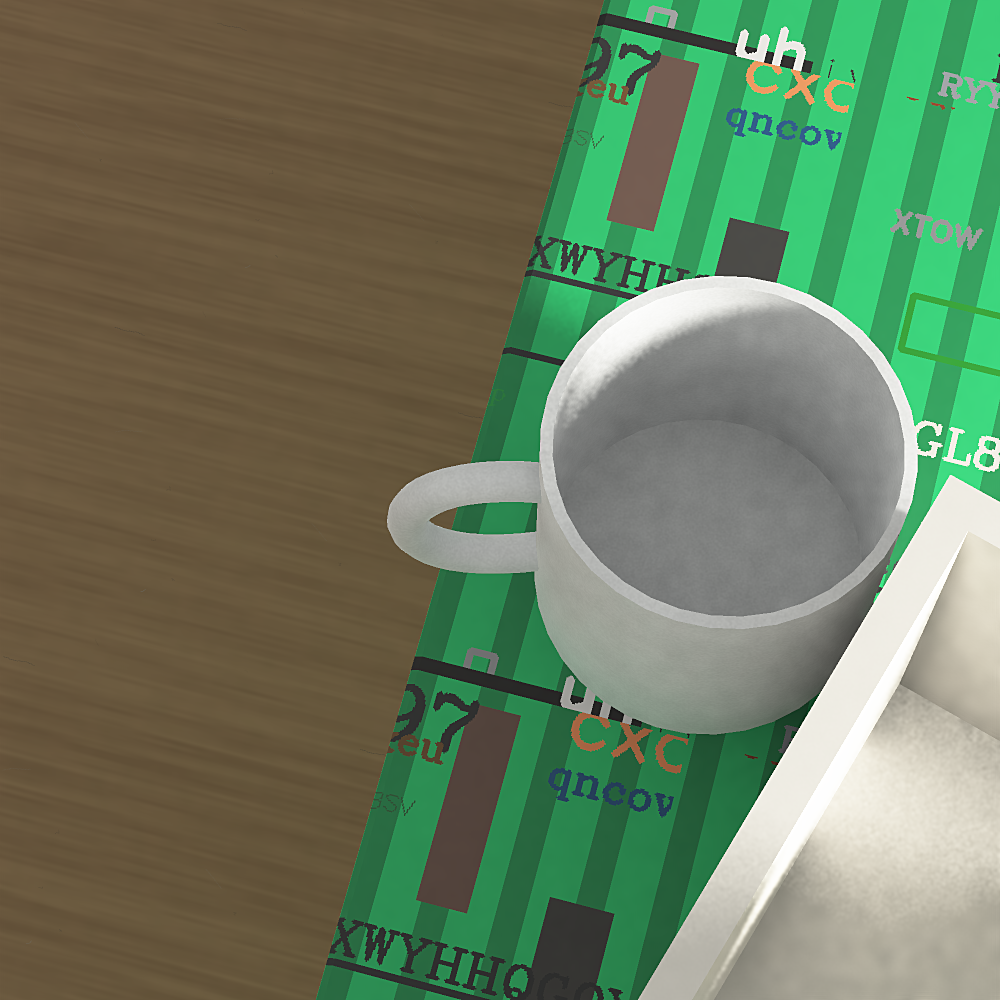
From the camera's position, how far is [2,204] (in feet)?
5.075

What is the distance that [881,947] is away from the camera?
0.740m

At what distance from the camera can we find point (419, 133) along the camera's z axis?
1562mm

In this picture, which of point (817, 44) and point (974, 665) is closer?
point (974, 665)

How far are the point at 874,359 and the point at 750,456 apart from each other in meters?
0.088

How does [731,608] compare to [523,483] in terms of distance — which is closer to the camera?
[523,483]

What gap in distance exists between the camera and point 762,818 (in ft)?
2.070

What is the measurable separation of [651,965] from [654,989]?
0.125 meters

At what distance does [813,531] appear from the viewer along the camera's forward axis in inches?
30.60

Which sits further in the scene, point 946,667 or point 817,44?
point 817,44

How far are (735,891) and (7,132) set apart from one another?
40.23 inches

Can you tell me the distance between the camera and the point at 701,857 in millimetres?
752

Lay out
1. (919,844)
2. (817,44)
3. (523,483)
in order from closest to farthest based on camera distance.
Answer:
(523,483) < (919,844) < (817,44)

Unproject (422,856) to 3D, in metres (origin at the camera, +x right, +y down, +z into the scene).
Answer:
(-0.019, 0.090, 0.752)

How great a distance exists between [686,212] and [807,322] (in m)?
0.108

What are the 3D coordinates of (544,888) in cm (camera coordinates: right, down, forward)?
(1.1, 9.7, 74.9)

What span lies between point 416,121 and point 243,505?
9.04 inches

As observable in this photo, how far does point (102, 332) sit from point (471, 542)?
2.630 feet

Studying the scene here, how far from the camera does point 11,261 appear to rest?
1536 mm

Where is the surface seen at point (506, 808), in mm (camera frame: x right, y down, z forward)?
(2, 78, 756)

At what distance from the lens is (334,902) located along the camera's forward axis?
1422mm

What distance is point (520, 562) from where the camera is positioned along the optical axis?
75.3cm

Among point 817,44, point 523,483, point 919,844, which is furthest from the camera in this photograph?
point 817,44
